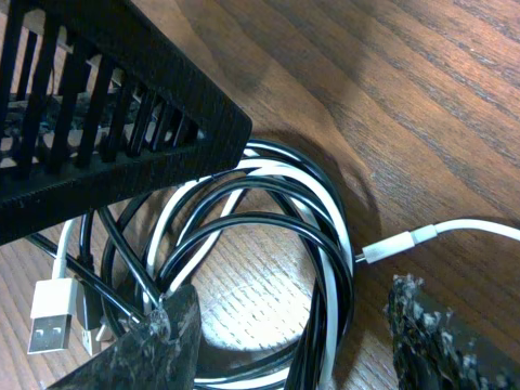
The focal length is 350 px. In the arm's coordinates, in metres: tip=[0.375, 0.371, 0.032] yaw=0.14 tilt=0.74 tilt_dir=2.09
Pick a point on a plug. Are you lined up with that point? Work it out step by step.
Plug: at (52, 314)
Going straight down, the gripper lands at: (310, 314)
Gap right in the image ≈ -0.098 m
Gap up in the image ≈ -0.003 m
Image right, in the arm's axes = (cos(yaw), sin(yaw)) = (cos(0.14), sin(0.14)) = (0.990, 0.140)
Image up, in the arm's axes = (-sin(yaw), cos(yaw)) = (-0.140, 0.990)
Move = gap right × image right + gap up × image up = -0.098 × (0.990, 0.140) + (-0.003) × (-0.140, 0.990) = (-0.097, -0.017) m
New position = tip + move = (0.375, 0.371) + (-0.097, -0.017) = (0.278, 0.354) m
Distance to move = √((-0.097)² + (-0.017)²) = 0.098 m
Lined up (within 0.02 m)? 0.098 ≥ 0.02, so no
